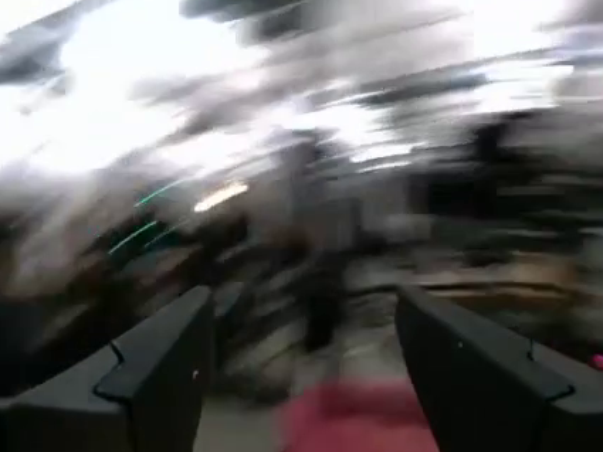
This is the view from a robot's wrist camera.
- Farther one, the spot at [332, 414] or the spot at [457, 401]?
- The spot at [332, 414] is farther.
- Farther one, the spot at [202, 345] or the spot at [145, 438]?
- The spot at [202, 345] is farther.
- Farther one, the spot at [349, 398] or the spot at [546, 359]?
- The spot at [349, 398] is farther.
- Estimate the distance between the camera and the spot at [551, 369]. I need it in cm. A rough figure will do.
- Somewhere near 7 cm.
